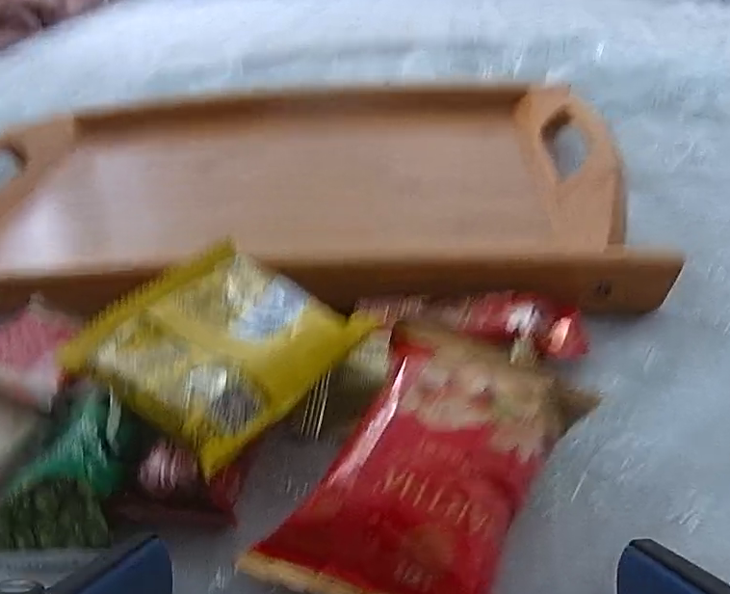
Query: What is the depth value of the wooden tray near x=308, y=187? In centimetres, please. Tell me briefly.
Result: Looks like 36.6 centimeters.
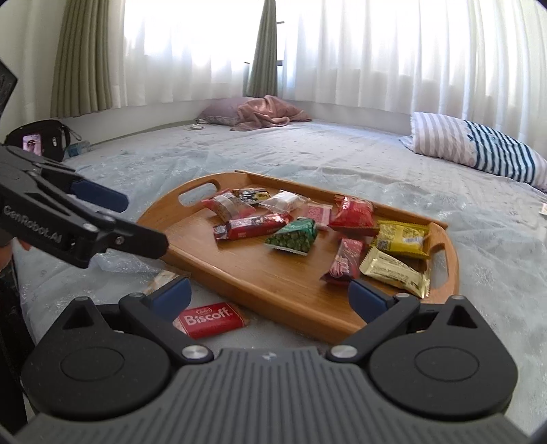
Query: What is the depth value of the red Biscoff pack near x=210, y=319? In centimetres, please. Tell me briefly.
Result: Looks like 18.4 centimeters.
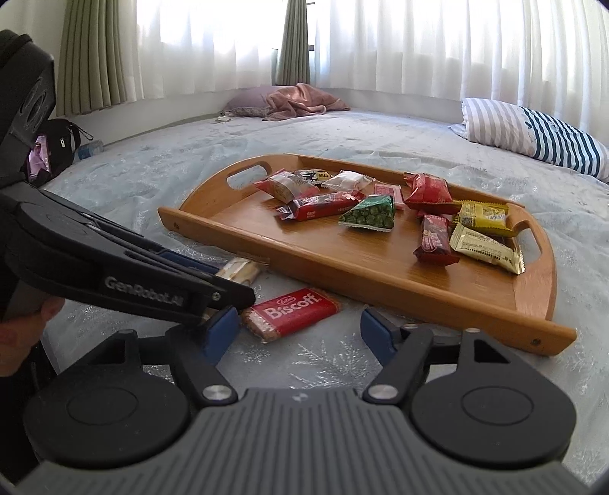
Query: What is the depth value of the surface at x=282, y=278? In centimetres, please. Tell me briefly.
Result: Looks like 21.1 centimeters.
